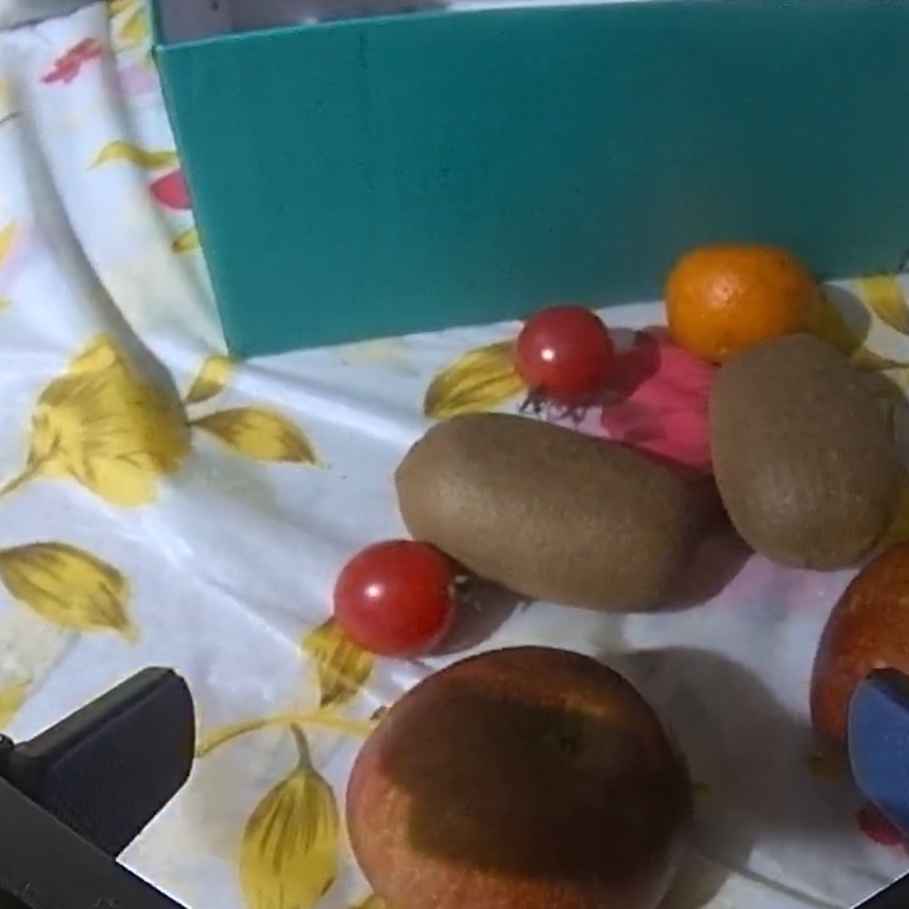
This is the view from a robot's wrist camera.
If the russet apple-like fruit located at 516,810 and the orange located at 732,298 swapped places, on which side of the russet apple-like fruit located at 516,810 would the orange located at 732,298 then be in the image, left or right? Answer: Left
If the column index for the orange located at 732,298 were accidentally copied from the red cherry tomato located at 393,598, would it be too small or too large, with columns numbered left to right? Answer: Too small
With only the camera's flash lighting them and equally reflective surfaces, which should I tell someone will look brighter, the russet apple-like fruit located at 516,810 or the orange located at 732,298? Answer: The russet apple-like fruit
